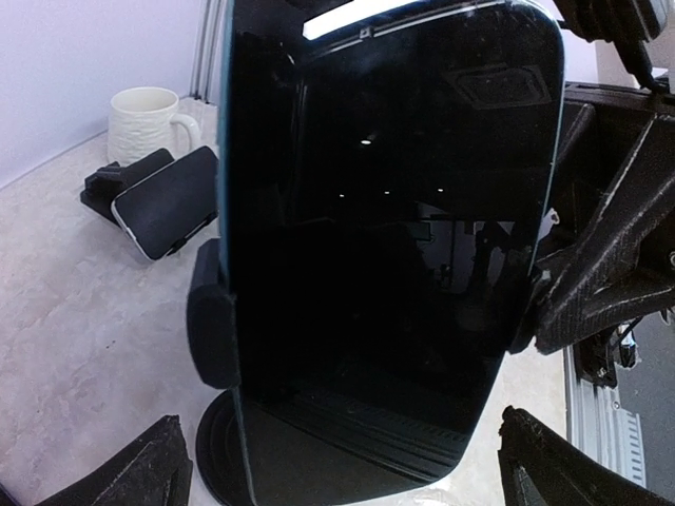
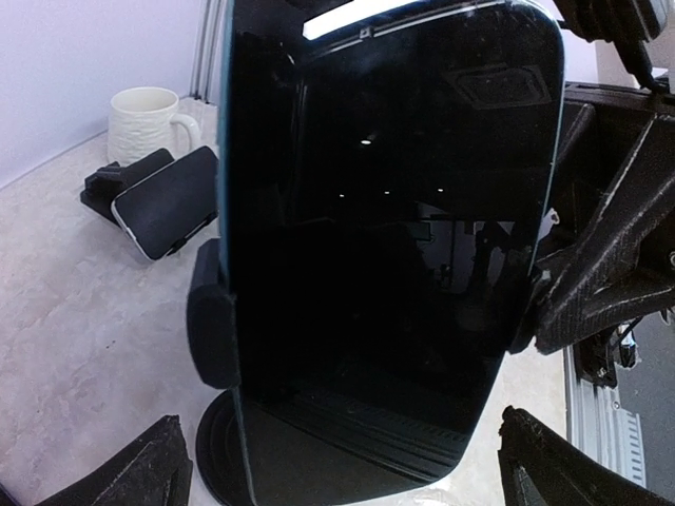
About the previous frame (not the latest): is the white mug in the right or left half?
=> Left.
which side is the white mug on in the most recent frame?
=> Left.
